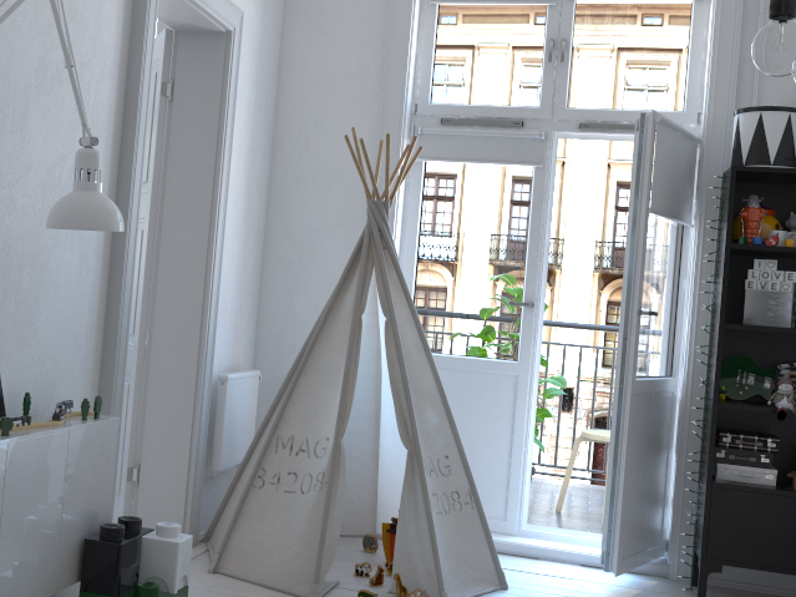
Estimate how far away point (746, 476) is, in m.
4.309
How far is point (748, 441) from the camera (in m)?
4.313
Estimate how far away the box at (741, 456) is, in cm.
434.7
